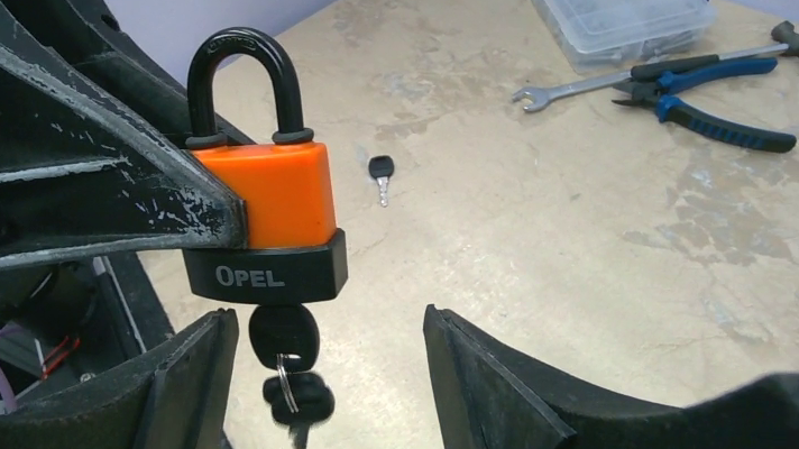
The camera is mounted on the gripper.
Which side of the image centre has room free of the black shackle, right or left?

right

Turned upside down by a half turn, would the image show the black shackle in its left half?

no

